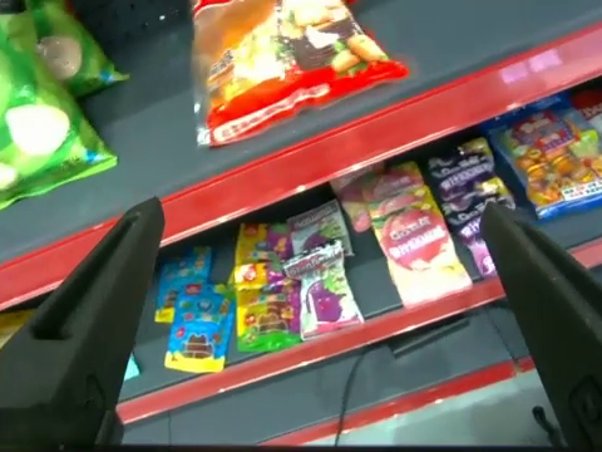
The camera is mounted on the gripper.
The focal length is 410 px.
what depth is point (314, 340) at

Depth: 26 in.

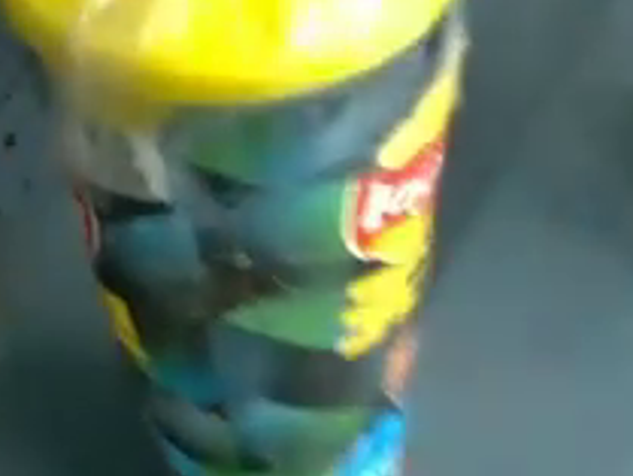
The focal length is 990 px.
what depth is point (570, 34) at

Depth: 17 in.

